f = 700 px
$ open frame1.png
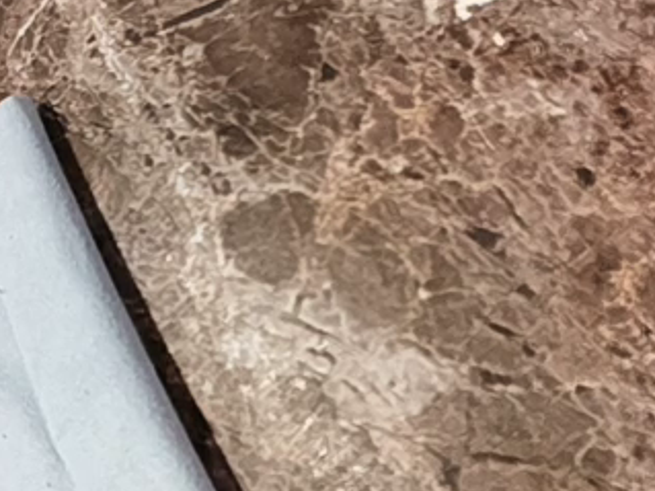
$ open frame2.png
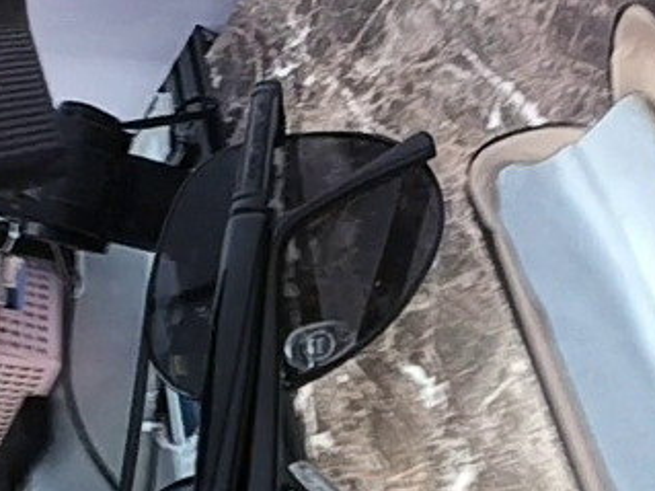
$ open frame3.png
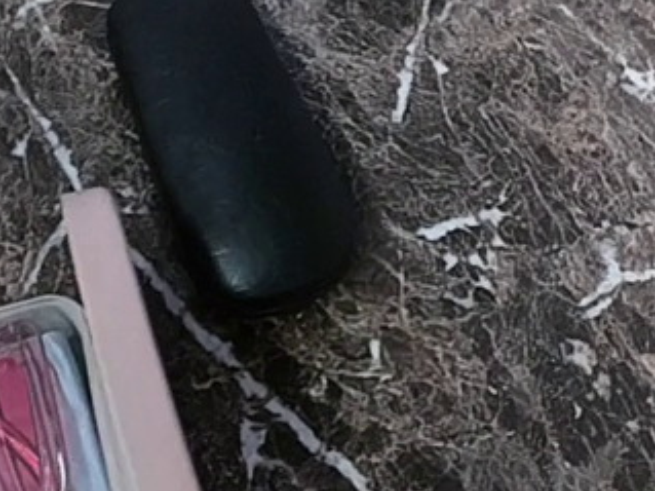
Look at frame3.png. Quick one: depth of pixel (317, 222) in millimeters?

233

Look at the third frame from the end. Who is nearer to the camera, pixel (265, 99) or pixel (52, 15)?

pixel (265, 99)

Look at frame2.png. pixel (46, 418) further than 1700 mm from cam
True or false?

false

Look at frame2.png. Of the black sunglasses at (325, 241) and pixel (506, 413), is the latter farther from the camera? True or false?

true

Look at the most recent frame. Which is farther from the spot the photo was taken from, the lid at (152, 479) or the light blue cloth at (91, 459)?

light blue cloth

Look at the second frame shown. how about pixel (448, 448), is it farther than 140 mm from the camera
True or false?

true

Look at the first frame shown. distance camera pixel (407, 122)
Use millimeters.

109

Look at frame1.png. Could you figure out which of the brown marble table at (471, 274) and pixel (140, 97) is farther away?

pixel (140, 97)

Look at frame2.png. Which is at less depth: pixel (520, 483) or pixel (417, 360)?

pixel (520, 483)

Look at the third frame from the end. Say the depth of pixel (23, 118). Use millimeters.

137

